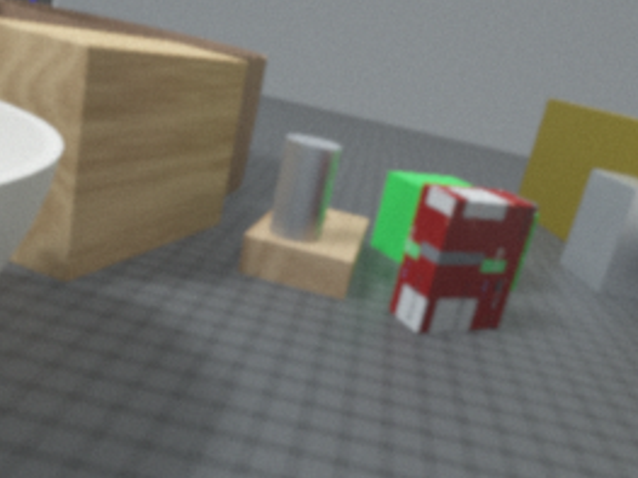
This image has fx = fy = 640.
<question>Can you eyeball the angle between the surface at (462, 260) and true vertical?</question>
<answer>0°.</answer>
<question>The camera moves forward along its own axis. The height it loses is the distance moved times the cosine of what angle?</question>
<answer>73°.</answer>
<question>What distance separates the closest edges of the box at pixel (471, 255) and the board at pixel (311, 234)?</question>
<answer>2.0 cm.</answer>
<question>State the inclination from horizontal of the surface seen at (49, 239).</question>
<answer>90°.</answer>
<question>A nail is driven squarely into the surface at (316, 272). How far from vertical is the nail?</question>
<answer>90°.</answer>
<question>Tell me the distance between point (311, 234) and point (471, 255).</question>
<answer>7.2 cm.</answer>
